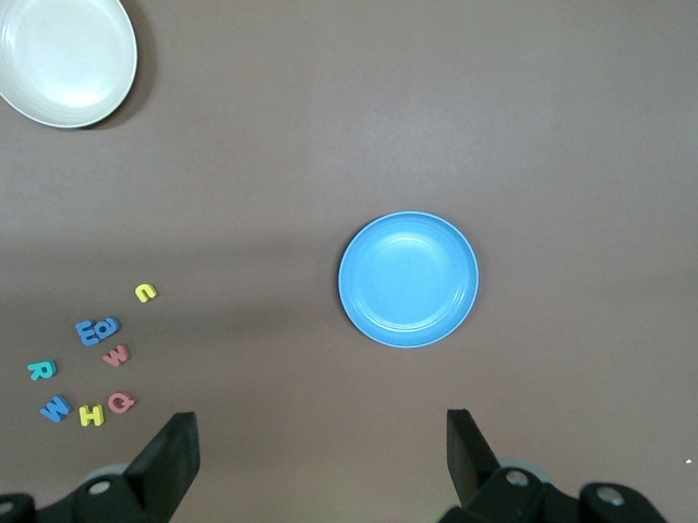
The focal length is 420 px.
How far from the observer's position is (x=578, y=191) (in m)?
0.600

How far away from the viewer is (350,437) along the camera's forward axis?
2.175 feet

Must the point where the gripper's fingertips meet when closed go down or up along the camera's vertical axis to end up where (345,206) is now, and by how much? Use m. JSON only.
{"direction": "up", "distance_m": 0.140}

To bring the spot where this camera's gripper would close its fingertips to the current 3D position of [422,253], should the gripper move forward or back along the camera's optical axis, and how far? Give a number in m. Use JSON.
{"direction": "forward", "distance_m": 0.446}

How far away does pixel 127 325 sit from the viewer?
2.050 feet

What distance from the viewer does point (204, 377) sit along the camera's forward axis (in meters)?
0.641

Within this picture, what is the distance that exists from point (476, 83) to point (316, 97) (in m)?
0.218

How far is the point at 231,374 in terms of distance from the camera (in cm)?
64.1

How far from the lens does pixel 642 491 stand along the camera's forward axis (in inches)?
27.09

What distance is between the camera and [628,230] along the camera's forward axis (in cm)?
61.1

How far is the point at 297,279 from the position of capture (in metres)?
0.617

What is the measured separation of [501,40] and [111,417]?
31.23 inches

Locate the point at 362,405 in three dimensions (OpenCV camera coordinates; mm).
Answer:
(17, 221, 654)

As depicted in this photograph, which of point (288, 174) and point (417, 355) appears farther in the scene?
point (417, 355)

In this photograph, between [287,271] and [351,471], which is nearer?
[287,271]

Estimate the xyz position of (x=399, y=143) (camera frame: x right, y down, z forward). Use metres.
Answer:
(0.067, -0.167, 0.586)

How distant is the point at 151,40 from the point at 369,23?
0.957ft

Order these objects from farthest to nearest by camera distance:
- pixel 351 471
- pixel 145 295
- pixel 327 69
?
pixel 351 471
pixel 145 295
pixel 327 69

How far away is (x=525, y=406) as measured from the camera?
2.159 ft

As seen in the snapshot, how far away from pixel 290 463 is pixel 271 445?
45 millimetres

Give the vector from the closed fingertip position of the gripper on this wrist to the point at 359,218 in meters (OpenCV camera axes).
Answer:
(0.022, -0.124, 0.440)

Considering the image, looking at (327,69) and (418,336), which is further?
(418,336)

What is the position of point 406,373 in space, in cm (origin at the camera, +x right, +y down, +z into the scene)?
(8.4, 16.8, 64.5)

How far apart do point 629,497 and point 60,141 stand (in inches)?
27.81

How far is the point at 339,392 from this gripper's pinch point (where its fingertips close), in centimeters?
50.5

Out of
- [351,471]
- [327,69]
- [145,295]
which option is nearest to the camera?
[327,69]

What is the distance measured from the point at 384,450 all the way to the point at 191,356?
335 millimetres
